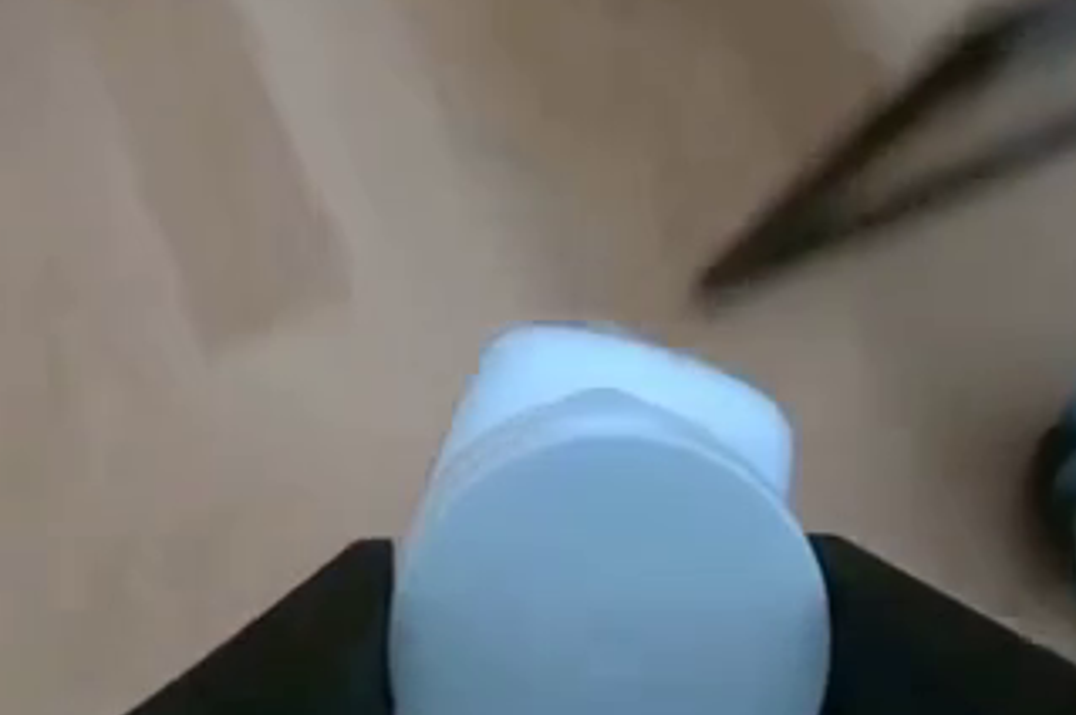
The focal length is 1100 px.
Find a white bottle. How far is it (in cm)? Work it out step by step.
Location: (605, 608)
Opposite edges: (396, 591), (824, 591)
Span in pixels = 824 - 396 = 428 px
Real span ≈ 3.6 cm
Distance from the camera = focal length × real span / span in pixels = 1100 × 3.6 / 428 = 9.3 cm
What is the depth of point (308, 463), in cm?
31.9
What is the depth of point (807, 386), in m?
0.34
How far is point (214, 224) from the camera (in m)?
0.32
